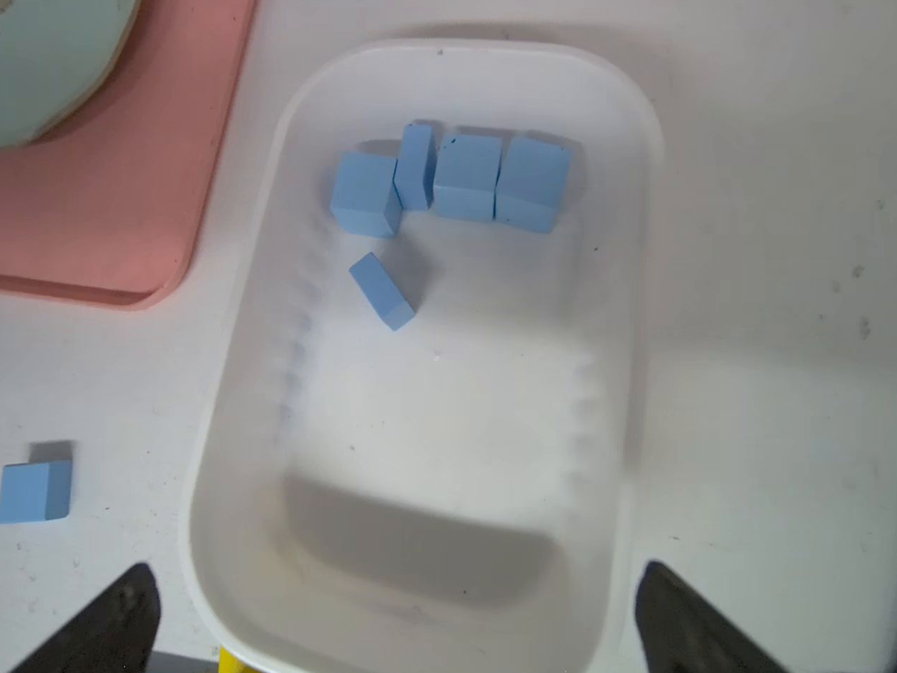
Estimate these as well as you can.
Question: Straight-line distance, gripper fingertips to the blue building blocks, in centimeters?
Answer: 17.9 cm

